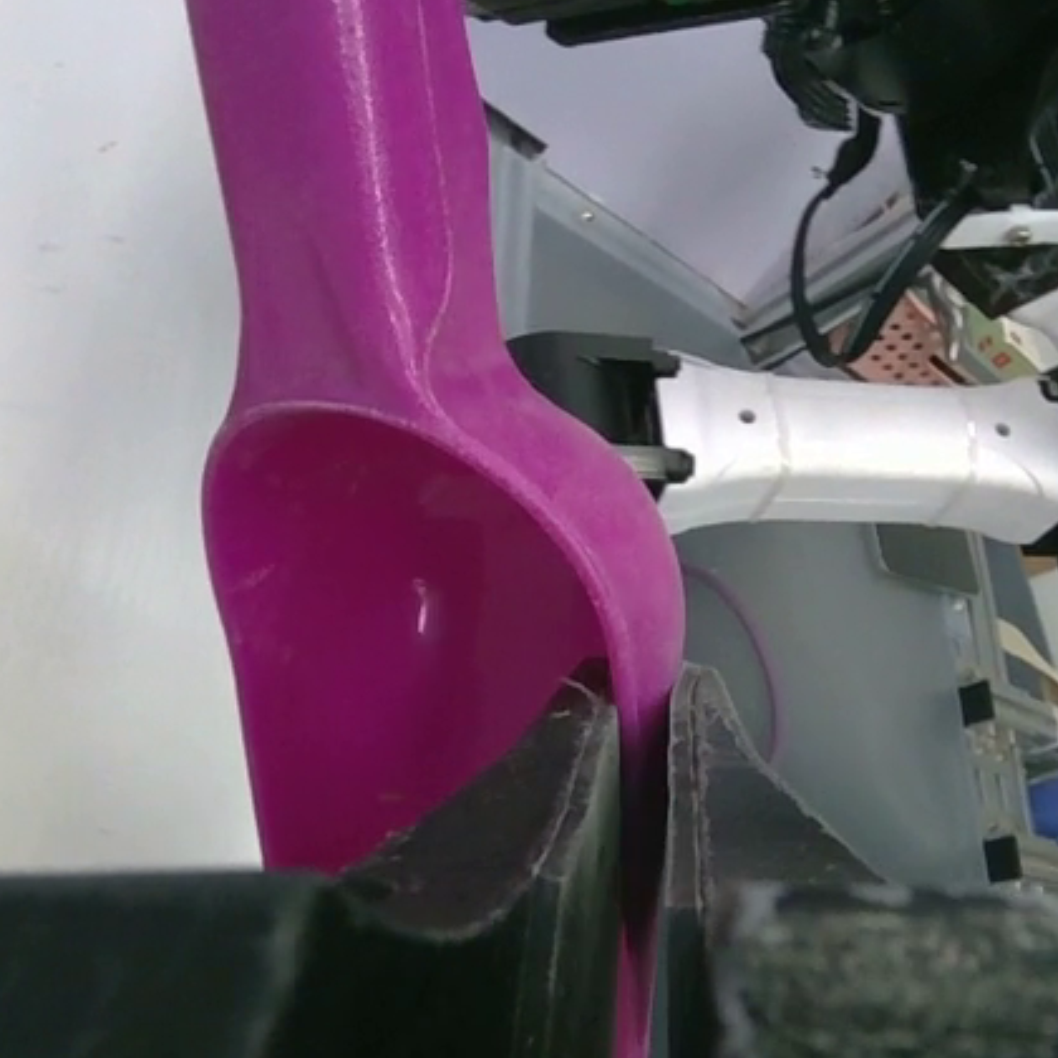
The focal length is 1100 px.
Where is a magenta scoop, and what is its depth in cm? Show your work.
Location: (444, 563)
Endpoints: (208, 549), (663, 531)
Apparent span = √((663 − 208)² + (549 − 531)²) = 455 px
Actual span ≈ 5.5 cm
Distance = focal length × actual span ÷ apparent span = 1100 × 5.5 ÷ 455 = 13.3 cm
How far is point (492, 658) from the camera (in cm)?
15.6
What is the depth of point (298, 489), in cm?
12.8
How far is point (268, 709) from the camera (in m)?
0.144
